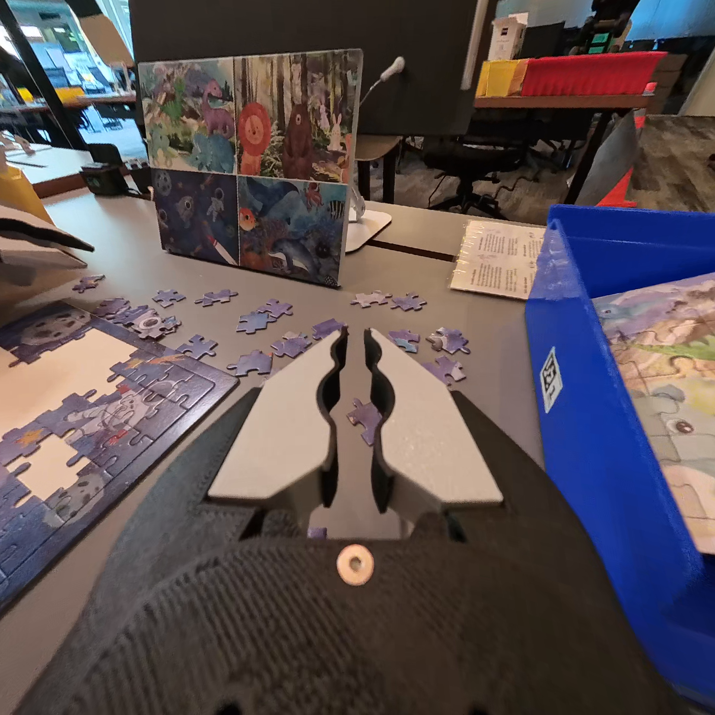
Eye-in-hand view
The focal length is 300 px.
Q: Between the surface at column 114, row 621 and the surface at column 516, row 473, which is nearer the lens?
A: That would be the surface at column 114, row 621.
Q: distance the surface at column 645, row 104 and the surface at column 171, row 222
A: ~158.3 centimetres
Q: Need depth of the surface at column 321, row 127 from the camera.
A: Approximately 31.4 centimetres.
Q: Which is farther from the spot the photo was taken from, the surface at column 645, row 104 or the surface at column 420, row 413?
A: It would be the surface at column 645, row 104.
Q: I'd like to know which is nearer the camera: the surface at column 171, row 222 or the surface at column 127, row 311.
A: It's the surface at column 127, row 311.
